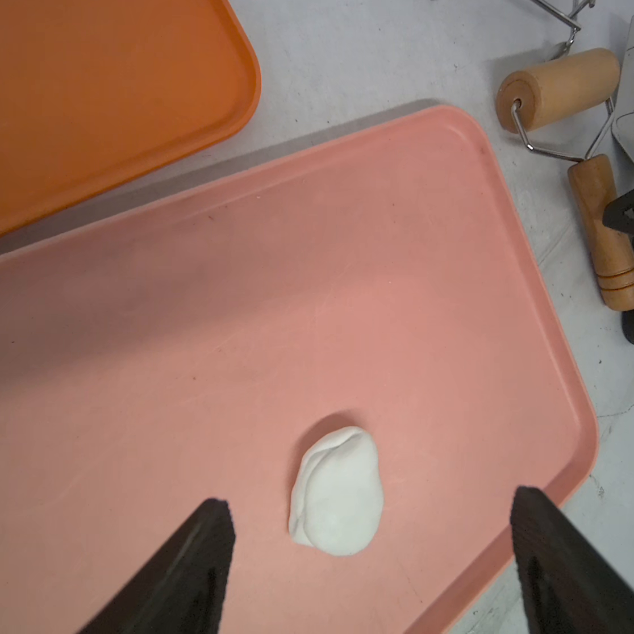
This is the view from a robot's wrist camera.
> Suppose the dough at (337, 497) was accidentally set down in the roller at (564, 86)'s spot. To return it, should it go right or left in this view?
left
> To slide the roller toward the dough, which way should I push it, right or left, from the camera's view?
left
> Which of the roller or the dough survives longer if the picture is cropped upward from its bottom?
the roller
